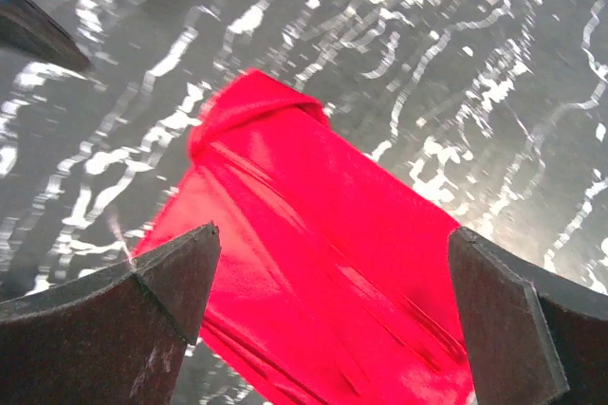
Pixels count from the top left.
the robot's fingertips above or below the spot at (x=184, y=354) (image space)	Above.
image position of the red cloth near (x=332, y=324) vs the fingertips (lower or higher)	Lower.
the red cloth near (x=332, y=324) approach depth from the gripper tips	2.0 cm.
